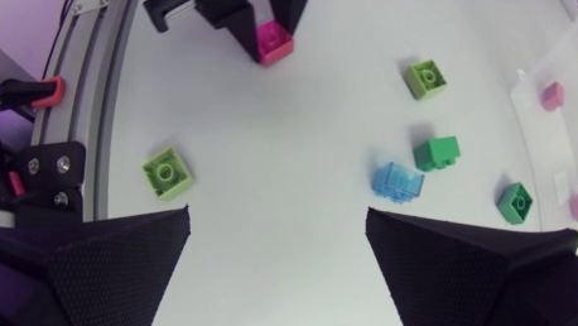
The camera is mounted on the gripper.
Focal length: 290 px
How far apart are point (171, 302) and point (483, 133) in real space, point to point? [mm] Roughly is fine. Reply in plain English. Point (171, 302) and point (483, 133) are 349 millimetres apart.
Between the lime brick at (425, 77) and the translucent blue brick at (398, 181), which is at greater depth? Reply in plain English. As for the lime brick at (425, 77) and the translucent blue brick at (398, 181), the farther away is the lime brick.
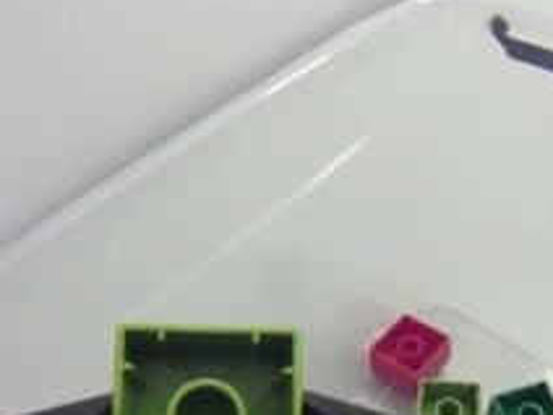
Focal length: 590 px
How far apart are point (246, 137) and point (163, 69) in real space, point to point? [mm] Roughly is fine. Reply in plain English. Point (246, 137) and point (163, 69) are 94 millimetres apart.
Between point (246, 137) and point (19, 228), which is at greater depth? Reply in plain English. As for point (246, 137) and point (19, 228), the farther away is point (246, 137).
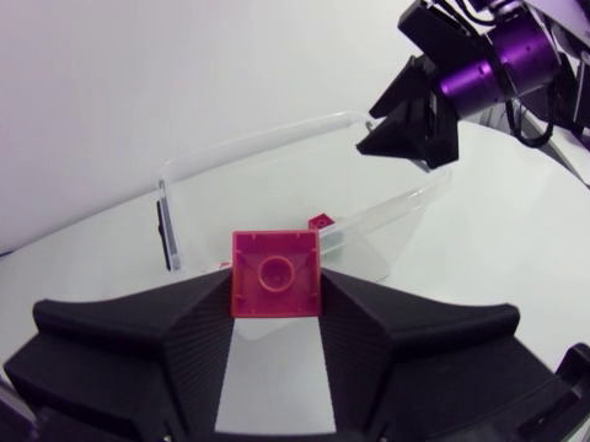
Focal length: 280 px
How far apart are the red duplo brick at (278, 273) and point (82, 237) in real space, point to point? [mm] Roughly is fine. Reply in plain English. The red duplo brick at (278, 273) and point (82, 237) are 550 millimetres apart.
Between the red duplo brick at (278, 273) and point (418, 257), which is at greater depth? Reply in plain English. As for the red duplo brick at (278, 273) and point (418, 257), the farther away is point (418, 257).
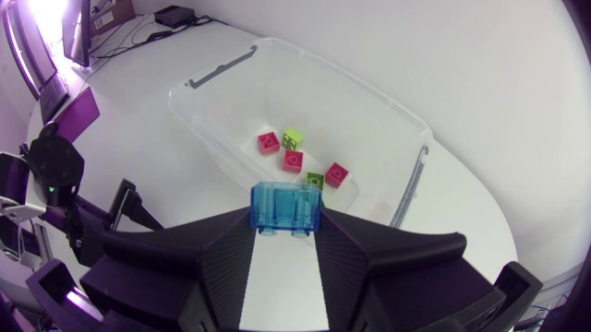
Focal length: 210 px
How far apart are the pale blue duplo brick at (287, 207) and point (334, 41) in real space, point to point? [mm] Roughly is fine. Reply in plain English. The pale blue duplo brick at (287, 207) and point (334, 41) are 538 millimetres apart.
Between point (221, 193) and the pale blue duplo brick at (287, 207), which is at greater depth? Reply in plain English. As for point (221, 193) and the pale blue duplo brick at (287, 207), the farther away is point (221, 193).
